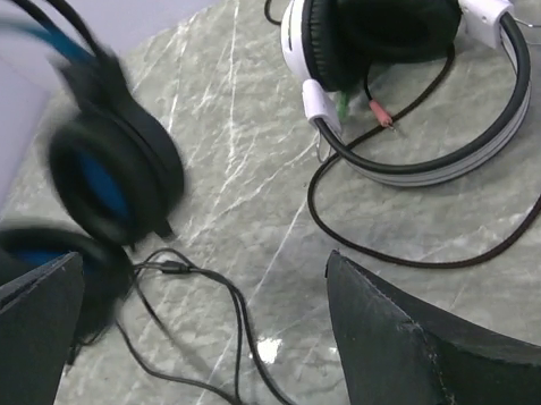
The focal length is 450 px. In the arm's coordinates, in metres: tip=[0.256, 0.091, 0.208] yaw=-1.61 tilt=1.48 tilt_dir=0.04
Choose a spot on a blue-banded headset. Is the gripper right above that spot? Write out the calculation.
Blue-banded headset: at (115, 162)
Where the gripper would land: (421, 374)
Gap right in the picture ≈ -0.076 m
Gap up in the picture ≈ 0.089 m
Picture right, in the arm's axes = (cos(yaw), sin(yaw)) = (cos(-1.61), sin(-1.61)) = (-0.039, -0.999)
Picture up, in the arm's axes = (-sin(yaw), cos(yaw)) = (0.999, -0.039)
Move = gap right * picture right + gap up * picture up = -0.076 * (-0.039, -0.999) + 0.089 * (0.999, -0.039) = (0.092, 0.072) m
New position = tip + move = (0.256, 0.091) + (0.092, 0.072) = (0.348, 0.163) m
Length of the move = sqrt(0.092^2 + 0.072^2) = 0.117 m
Lined up (within 0.02 m)? 0.117 >= 0.02, so no
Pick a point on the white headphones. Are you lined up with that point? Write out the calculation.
White headphones: at (395, 9)
Where the gripper would land: (421, 374)
Gap right in the picture ≈ 0.065 m (measured in the arm's xy plane; from this camera angle, the point appears left of the landing spot)
Gap up in the picture ≈ 0.243 m
Picture right, in the arm's axes = (cos(yaw), sin(yaw)) = (cos(-1.61), sin(-1.61)) = (-0.039, -0.999)
Picture up, in the arm's axes = (-sin(yaw), cos(yaw)) = (0.999, -0.039)
Move = gap right * picture right + gap up * picture up = 0.065 * (-0.039, -0.999) + 0.243 * (0.999, -0.039) = (0.240, -0.074) m
New position = tip + move = (0.256, 0.091) + (0.240, -0.074) = (0.496, 0.017) m
Length of the move = sqrt(0.240^2 + (-0.074)^2) = 0.251 m
Lined up (within 0.02 m)? 0.251 >= 0.02, so no
